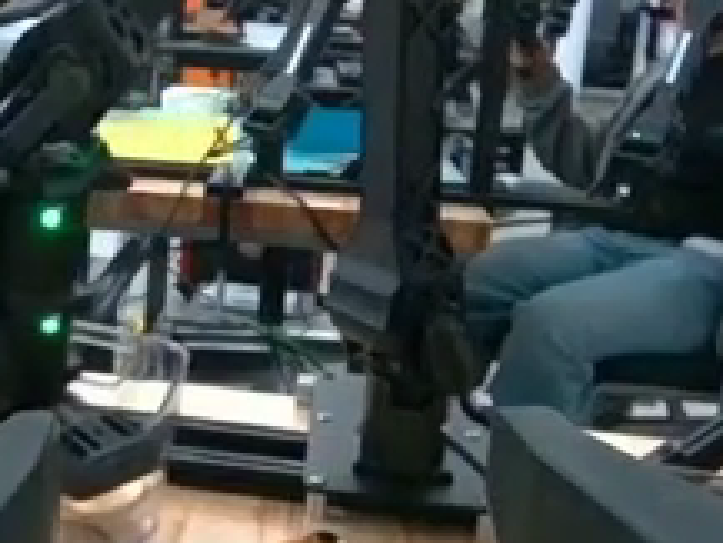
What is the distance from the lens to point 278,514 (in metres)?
0.687

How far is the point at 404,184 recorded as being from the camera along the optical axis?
2.152ft

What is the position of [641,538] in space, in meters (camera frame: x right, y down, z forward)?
(0.020, 0.019, 0.082)

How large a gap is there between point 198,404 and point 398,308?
21.9 centimetres

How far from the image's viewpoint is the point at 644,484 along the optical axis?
0.297 ft

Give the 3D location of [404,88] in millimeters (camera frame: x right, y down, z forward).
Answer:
(22, -106, 636)

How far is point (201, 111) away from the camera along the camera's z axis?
7.194 ft

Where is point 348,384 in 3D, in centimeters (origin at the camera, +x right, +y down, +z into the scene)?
(-1.3, 8.5, 81.6)

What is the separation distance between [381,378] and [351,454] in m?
0.065

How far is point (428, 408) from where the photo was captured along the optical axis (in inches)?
27.77

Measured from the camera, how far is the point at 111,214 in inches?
68.01

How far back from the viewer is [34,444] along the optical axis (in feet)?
0.305

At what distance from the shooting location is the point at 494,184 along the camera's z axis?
192.1 centimetres

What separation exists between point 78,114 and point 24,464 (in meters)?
0.434

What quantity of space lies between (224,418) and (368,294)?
184 mm

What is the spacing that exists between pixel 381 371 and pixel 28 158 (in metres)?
0.287

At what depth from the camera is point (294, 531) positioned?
26.20 inches
